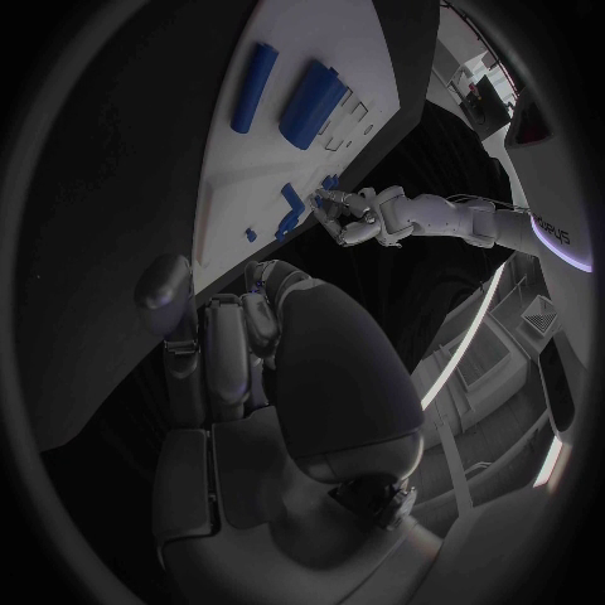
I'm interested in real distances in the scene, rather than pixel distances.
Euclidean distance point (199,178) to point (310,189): 25.2 centimeters.
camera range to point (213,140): 8.8 centimeters.
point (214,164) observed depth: 10.7 centimeters.
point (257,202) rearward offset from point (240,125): 10.6 centimeters.
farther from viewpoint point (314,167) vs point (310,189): Point (310,189).
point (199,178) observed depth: 11.0 centimeters.
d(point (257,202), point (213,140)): 9.9 centimeters.
